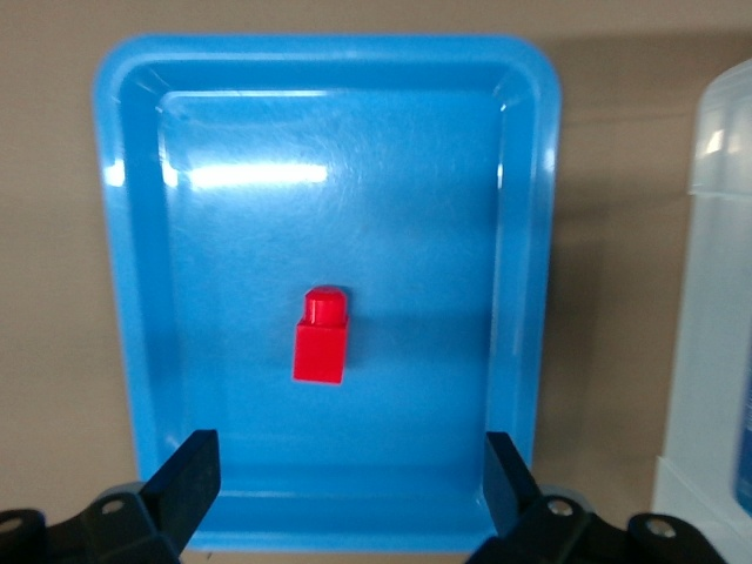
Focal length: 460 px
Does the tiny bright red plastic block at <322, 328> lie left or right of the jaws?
left
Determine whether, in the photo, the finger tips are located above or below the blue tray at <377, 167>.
below
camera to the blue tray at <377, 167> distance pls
288 mm
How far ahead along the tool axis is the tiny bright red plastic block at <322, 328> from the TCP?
120 mm
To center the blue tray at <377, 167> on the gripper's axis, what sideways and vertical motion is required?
9 mm to the right, then 127 mm up
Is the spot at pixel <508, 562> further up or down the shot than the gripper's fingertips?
down
